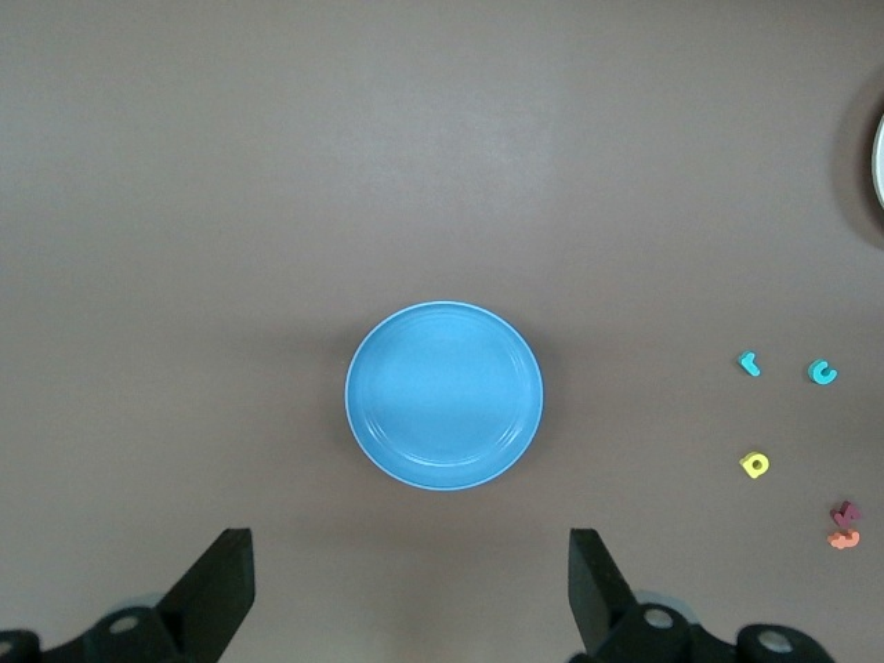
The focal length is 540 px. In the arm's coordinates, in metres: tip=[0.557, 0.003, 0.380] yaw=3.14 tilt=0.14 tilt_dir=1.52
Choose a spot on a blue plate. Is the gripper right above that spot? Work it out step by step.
Blue plate: pixel (444, 394)
Spot straight below the gripper: (438, 314)
Offset right in the picture ≈ 0.003 m
Offset up in the picture ≈ -0.085 m
Picture right, in the arm's axes = (cos(yaw), sin(yaw)) = (cos(3.14), sin(3.14)) = (-1.000, 0.002)
Picture up, in the arm's axes = (-sin(yaw), cos(yaw)) = (-0.002, -1.000)
Move = offset right × picture right + offset up × picture up = 0.003 × (-1.000, 0.002) + (-0.085) × (-0.002, -1.000) = (-0.003, 0.085) m
Goal = tip + move = (0.557, 0.003) + (-0.003, 0.085) = (0.554, 0.088) m
Distance to move = √((-0.003)² + 0.085²) = 0.085 m
Lined up (within 0.02 m)? 0.085 ≥ 0.02, so no
